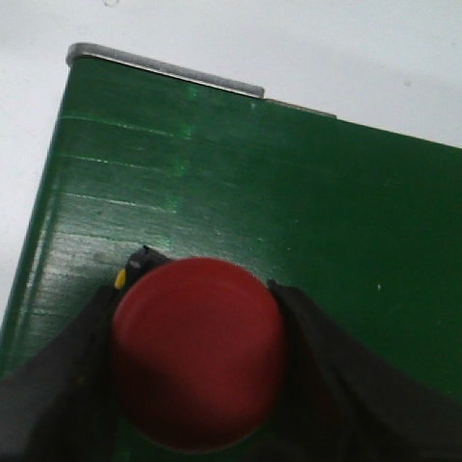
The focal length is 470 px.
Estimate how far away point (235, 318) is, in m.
0.100
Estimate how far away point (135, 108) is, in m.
0.187
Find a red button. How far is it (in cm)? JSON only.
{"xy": [198, 342], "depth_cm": 9.8}
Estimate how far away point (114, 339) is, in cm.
10.1
